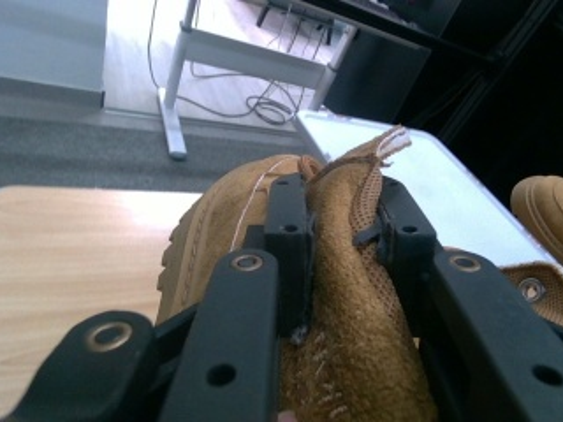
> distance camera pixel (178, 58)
Around 162.8 cm
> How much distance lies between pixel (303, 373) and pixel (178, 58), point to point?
Around 173.9 cm
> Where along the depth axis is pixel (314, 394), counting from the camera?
Around 8.0 cm
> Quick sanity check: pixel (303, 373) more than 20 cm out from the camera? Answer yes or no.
No
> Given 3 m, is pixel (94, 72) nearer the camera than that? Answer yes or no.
Yes
